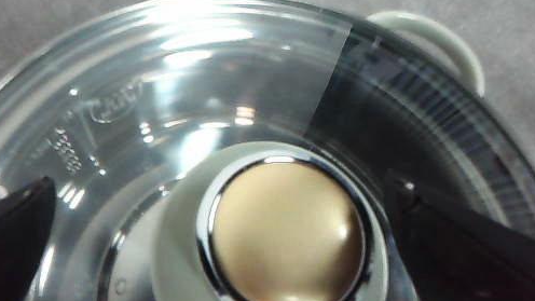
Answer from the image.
Should the hand be moved left or right to match up with the lid at (x=170, y=80)?
Left
how far do the fingers have to go forward to get to the lid at (x=170, y=80)
(in metres)
0.104 m
